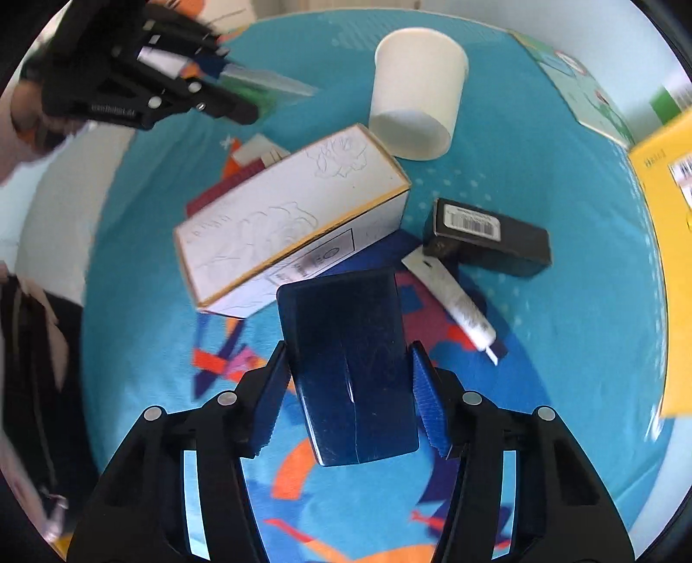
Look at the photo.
- Say the depth of pixel x=227, y=153. Don't use digits.
- Eighteen centimetres.
- Compare the depth of pixel x=190, y=137 and pixel x=247, y=400. Which is farther?
- Pixel x=190, y=137.
- What's the 3D distance pixel x=247, y=400 to pixel x=403, y=227? Don't use digits.
- Thirteen centimetres.
- i need the depth for pixel x=285, y=419
Don't use digits.
- Fourteen centimetres.
